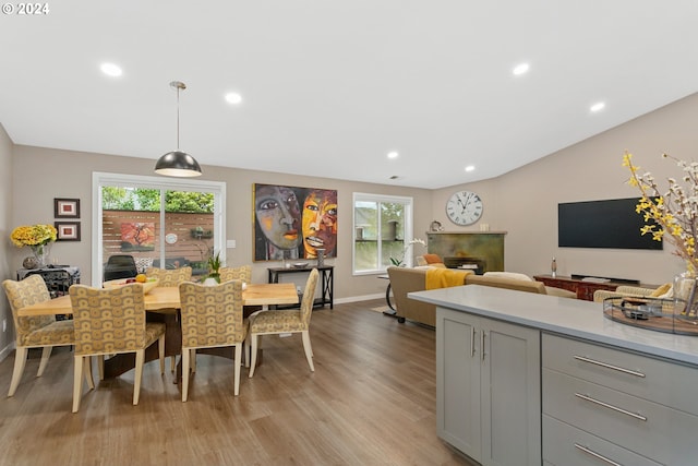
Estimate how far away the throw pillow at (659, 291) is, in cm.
256.8
